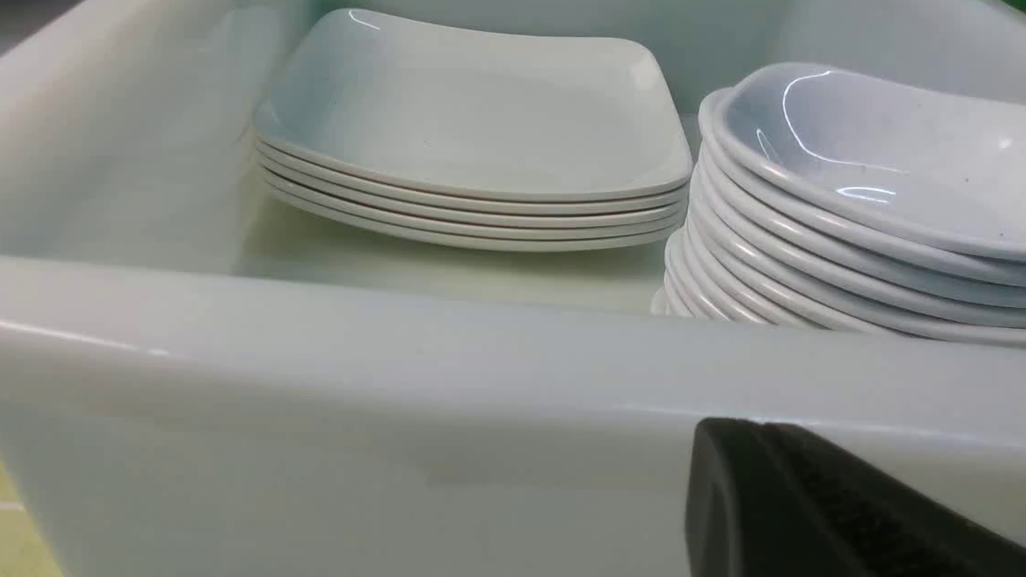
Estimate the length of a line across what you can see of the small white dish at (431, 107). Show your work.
True span ≈ 22.2 cm
Edges: (272, 86), (683, 134)
Span in pixels = √((683 - 272)² + (134 - 86)²) = 414 px
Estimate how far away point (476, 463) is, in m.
0.14
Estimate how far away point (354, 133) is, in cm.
44.6
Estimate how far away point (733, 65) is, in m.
0.60
